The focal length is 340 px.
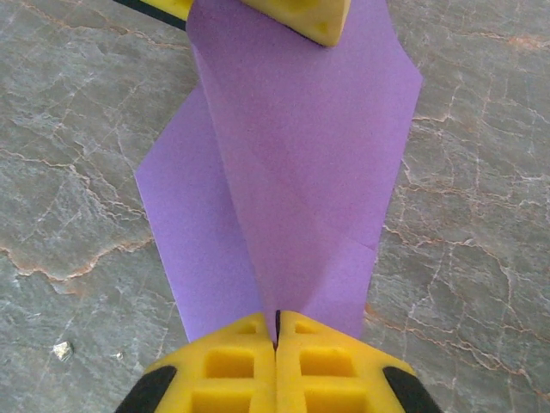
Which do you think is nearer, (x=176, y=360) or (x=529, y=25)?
(x=176, y=360)

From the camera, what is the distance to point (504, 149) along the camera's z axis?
14.4 cm

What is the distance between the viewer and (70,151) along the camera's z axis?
13.7 cm

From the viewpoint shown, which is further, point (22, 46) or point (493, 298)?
point (22, 46)

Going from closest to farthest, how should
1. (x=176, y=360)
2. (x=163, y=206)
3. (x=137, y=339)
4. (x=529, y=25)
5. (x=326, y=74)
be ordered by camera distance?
(x=176, y=360), (x=137, y=339), (x=163, y=206), (x=326, y=74), (x=529, y=25)

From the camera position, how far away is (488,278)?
0.392 feet

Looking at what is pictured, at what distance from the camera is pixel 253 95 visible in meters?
0.150

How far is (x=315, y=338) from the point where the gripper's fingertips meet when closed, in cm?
2.1

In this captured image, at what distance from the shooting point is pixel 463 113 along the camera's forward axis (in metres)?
0.152

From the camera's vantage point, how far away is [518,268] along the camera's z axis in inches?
4.78

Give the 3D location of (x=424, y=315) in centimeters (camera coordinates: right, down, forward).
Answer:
(5.0, 3.8, 11.3)

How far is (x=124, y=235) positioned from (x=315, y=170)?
0.251ft

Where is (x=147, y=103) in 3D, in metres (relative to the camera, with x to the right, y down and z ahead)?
(-0.058, -0.045, 0.149)

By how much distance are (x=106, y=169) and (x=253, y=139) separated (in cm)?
6.0

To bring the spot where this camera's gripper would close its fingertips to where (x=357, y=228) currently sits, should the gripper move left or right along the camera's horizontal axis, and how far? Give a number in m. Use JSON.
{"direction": "right", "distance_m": 0.029}

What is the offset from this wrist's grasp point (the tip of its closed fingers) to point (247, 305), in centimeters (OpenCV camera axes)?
(-1.1, -0.1, 2.1)

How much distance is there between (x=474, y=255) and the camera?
123mm

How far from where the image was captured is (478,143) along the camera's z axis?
145 mm

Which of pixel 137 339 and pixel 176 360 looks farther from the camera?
pixel 137 339

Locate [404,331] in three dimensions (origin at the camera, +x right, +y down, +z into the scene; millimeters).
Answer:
(42, 42, 111)

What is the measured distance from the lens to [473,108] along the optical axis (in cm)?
15.4

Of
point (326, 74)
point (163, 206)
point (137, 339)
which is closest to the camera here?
point (137, 339)

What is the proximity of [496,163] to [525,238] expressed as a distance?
1.31 inches

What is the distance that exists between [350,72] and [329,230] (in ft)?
0.251

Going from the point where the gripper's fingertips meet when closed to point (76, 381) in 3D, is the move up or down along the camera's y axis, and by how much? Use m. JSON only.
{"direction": "down", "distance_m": 0.019}

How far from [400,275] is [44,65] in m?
0.183

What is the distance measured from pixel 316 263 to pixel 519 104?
126mm
